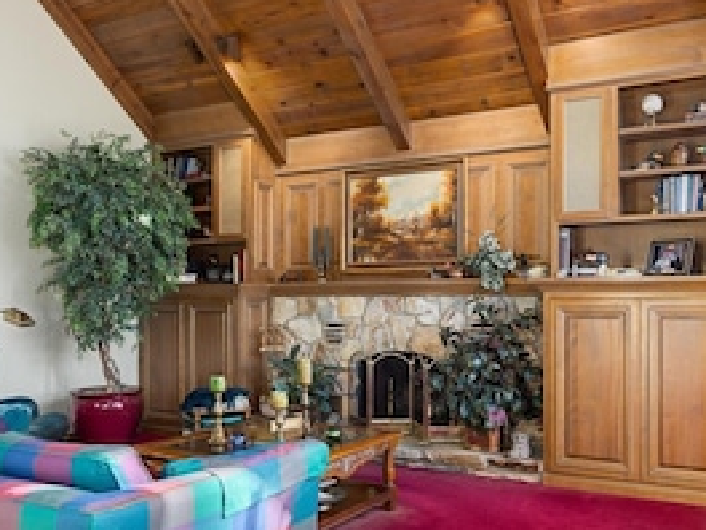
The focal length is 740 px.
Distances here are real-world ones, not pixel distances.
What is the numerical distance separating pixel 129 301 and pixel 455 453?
9.83 ft

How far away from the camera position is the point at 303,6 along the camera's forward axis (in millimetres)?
5837

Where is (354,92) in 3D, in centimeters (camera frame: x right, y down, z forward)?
(4, -144, 634)

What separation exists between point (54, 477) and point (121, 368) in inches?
214

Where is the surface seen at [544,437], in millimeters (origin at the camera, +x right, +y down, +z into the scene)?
(1363, 1225, 5046)

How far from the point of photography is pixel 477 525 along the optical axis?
410cm

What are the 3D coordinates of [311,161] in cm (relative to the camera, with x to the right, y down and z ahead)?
(-35, -93, 692)

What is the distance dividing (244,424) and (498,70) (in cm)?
327

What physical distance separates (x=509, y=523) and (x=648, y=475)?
3.73 feet

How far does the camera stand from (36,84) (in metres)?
6.61

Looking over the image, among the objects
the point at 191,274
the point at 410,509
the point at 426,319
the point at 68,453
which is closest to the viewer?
the point at 68,453

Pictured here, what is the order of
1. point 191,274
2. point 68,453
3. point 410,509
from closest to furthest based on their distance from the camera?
point 68,453 < point 410,509 < point 191,274

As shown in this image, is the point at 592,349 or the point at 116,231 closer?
the point at 592,349

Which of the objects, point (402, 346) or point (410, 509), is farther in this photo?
point (402, 346)

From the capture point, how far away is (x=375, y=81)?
5.84 m

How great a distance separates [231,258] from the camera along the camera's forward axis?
23.8 feet

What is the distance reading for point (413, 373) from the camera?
20.0 ft

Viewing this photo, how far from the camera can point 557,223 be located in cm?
517

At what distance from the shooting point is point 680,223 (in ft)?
16.7

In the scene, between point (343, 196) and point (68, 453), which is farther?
point (343, 196)

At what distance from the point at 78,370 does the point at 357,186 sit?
3.06 m

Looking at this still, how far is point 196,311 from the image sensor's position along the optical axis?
23.2 feet

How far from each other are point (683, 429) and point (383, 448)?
197 cm
